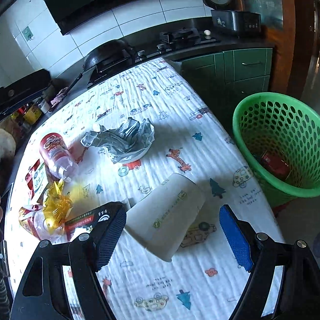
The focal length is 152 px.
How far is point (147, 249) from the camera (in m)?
0.124
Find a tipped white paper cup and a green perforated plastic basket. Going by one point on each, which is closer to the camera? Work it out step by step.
Tipped white paper cup: pixel (166, 216), depth ~ 14.2 cm
Green perforated plastic basket: pixel (288, 140), depth ~ 35.7 cm
Depths: 14.2 < 35.7
Answer: tipped white paper cup
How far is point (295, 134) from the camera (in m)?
0.322
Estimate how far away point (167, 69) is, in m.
0.427
